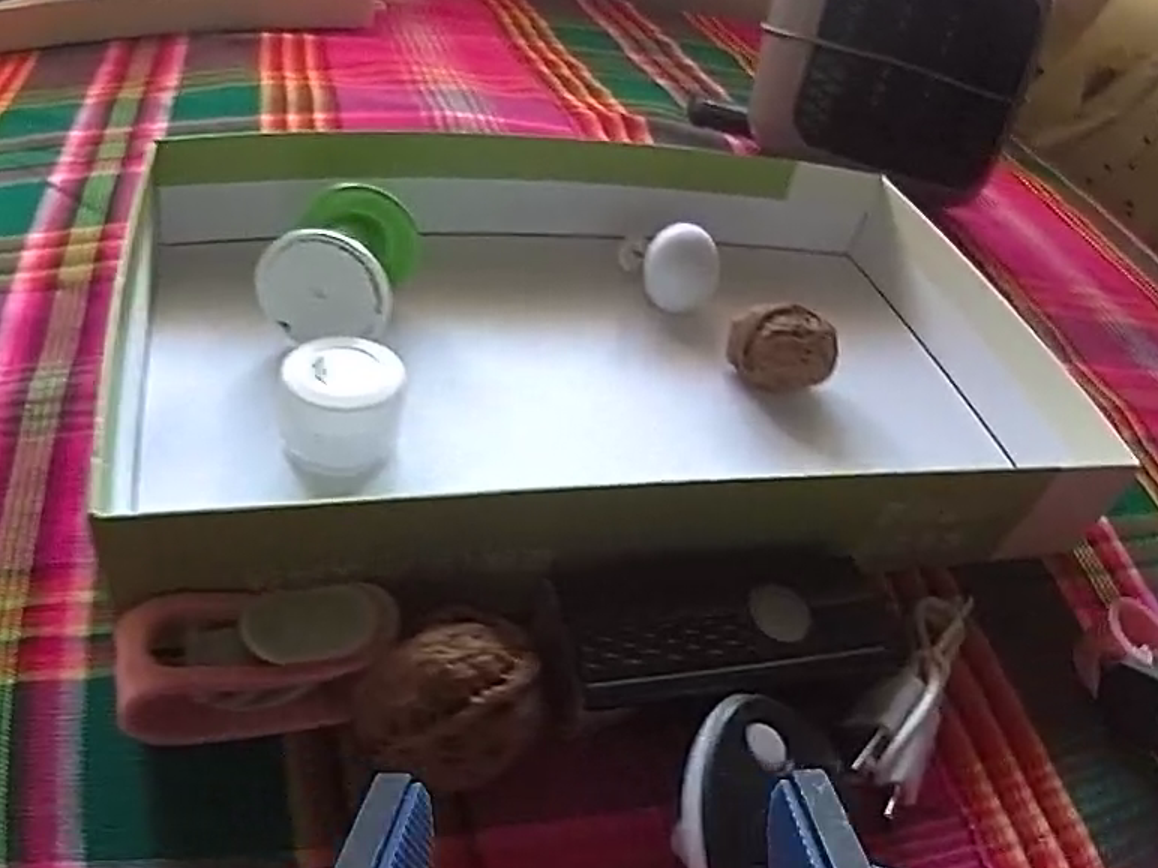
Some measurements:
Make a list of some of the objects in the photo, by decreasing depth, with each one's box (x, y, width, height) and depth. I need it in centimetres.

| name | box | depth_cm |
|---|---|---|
| white ball | [642, 222, 78, 91] | 24.7 |
| shallow cardboard box | [92, 133, 1042, 474] | 21.9 |
| small white container | [278, 336, 128, 142] | 17.9 |
| white cable | [848, 598, 124, 218] | 16.8 |
| black keypad device | [555, 552, 351, 159] | 15.7 |
| pink plastic object | [114, 591, 285, 156] | 13.4 |

